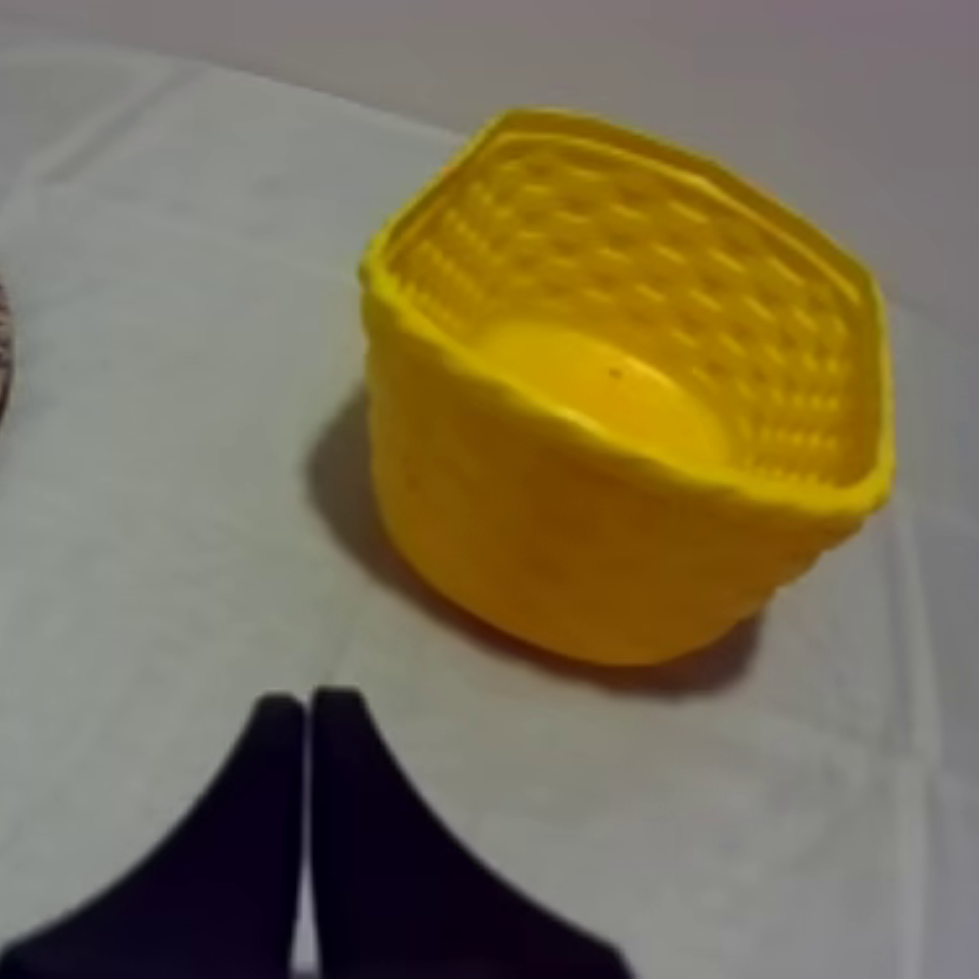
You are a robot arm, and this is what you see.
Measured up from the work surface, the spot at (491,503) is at 6.2 centimetres.
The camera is 26.4 centimetres above the work surface.
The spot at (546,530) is 6.3 centimetres above the work surface.
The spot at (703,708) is 0.0 centimetres above the work surface.
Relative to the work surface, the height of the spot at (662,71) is 8.1 centimetres.
